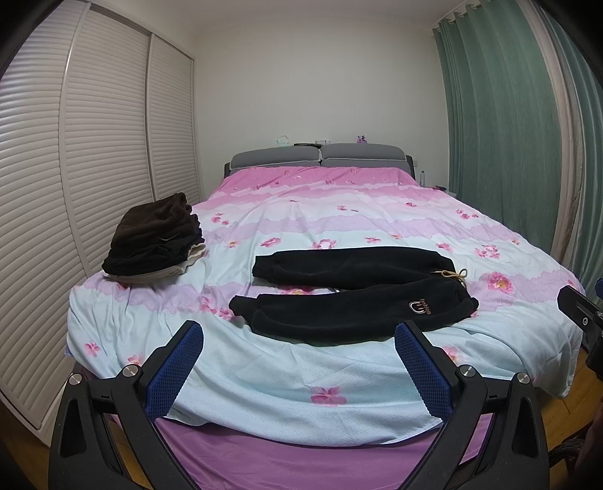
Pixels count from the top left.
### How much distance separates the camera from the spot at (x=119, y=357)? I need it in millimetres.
The distance between the lens and the spot at (x=119, y=357) is 328 mm.

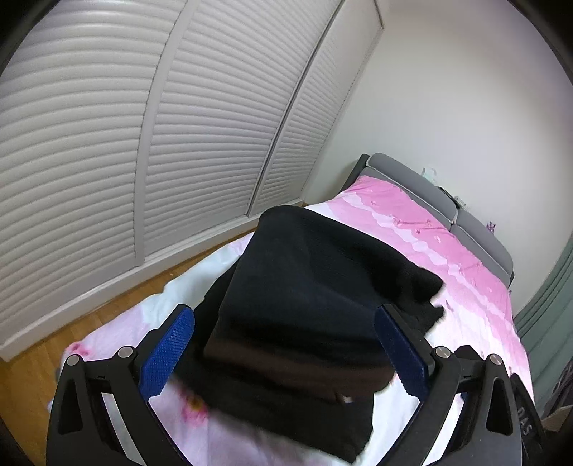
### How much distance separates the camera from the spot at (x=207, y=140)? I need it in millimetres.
The distance between the lens and the spot at (x=207, y=140) is 876 mm.

